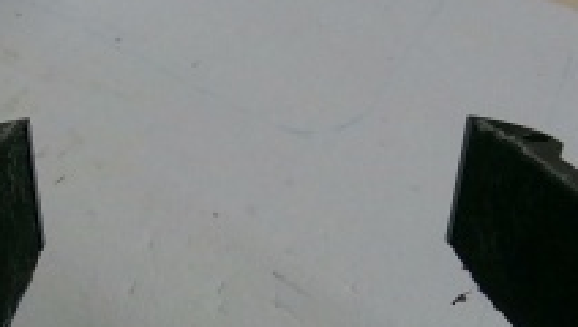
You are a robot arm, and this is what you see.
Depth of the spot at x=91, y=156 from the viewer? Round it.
About 22 cm.
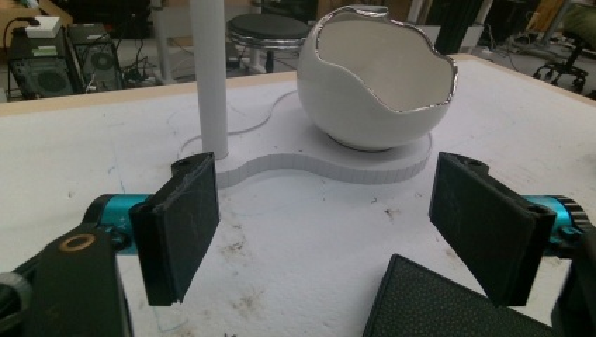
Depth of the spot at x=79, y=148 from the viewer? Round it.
About 26 cm.
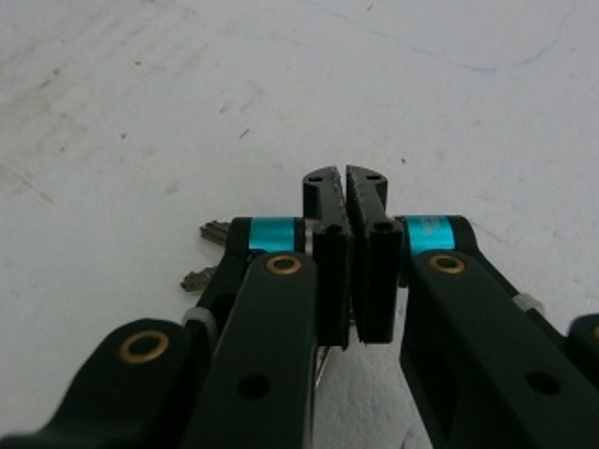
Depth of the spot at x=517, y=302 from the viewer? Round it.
About 7 cm.
